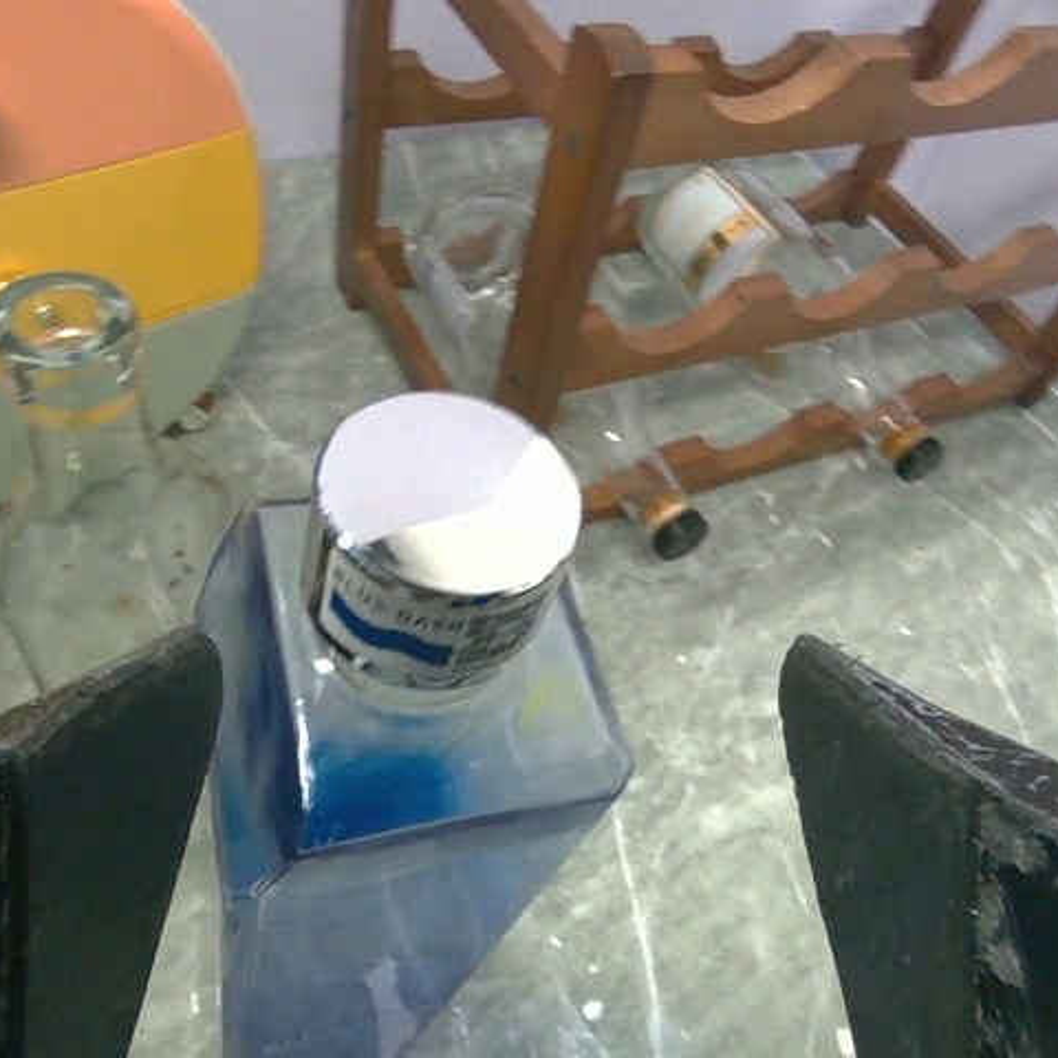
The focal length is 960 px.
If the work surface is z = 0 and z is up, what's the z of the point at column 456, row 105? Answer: Approximately 127 millimeters
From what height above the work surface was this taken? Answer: Approximately 400 millimeters
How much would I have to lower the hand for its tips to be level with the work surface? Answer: Approximately 271 millimeters
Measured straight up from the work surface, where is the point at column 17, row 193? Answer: Approximately 174 millimeters
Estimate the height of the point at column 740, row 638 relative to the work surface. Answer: Approximately 0 millimeters
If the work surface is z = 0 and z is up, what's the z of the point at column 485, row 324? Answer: Approximately 38 millimeters
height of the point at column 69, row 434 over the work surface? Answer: Approximately 231 millimeters
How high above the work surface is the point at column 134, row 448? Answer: Approximately 220 millimeters
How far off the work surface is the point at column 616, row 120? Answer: Approximately 247 millimeters
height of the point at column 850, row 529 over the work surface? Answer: Approximately 0 millimeters
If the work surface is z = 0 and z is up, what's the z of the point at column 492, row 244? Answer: Approximately 51 millimeters
